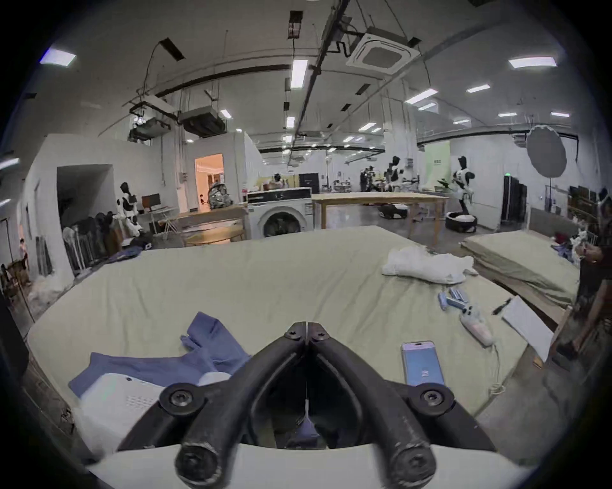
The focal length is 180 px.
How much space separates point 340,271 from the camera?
2.090ft

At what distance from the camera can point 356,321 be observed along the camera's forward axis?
1.303ft

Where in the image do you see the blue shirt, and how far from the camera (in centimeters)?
(205, 350), 32.0 centimeters

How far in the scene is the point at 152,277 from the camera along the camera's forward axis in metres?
0.63

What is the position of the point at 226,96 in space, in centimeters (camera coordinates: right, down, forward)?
(-330.8, -619.9, 542.3)

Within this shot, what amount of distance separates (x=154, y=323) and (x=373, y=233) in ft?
3.73

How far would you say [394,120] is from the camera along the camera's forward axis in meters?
5.19

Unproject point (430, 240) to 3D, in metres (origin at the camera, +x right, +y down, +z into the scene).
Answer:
(2.082, -0.066, 2.568)

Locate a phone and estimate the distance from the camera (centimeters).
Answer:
(422, 363), 24.6 centimeters

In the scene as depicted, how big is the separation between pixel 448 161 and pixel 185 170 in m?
8.26

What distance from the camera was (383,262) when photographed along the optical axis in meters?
0.67

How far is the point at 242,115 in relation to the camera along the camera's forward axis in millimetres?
6566

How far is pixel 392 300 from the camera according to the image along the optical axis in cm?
44.8

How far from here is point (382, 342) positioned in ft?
1.06

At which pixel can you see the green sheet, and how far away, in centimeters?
(265, 281), 60.6 centimeters

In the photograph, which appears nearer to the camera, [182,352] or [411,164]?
[182,352]

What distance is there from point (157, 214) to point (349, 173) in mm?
7617

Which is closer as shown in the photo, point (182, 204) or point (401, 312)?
point (401, 312)

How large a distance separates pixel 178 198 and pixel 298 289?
645.3cm

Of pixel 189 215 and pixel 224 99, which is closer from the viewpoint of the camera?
pixel 189 215
